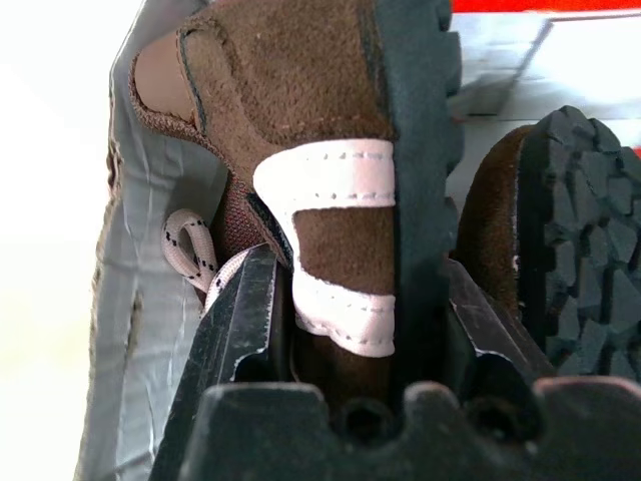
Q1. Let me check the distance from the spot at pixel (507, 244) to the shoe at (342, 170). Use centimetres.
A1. Estimated: 5.5 centimetres.

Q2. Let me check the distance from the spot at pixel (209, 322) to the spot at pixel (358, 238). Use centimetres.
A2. Estimated: 3.0 centimetres.

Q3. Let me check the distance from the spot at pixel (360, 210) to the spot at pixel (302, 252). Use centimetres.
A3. Estimated: 1.2 centimetres.

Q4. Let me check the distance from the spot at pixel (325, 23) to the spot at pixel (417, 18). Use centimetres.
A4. Estimated: 1.4 centimetres.

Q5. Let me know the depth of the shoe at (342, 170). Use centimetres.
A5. Somewhere near 6.1 centimetres.

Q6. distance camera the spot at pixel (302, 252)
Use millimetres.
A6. Depth: 66 millimetres.

